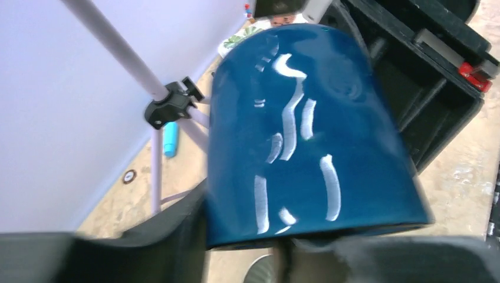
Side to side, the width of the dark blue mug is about 7 centimeters.
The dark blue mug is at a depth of 8 centimeters.
